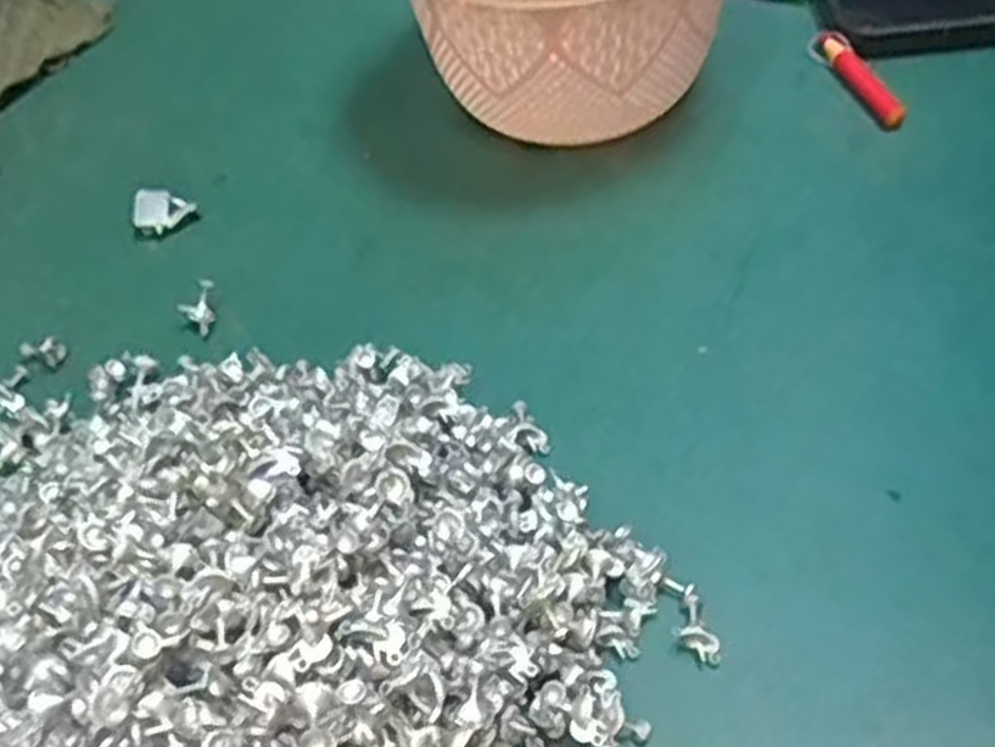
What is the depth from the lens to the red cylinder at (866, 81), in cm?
43.4
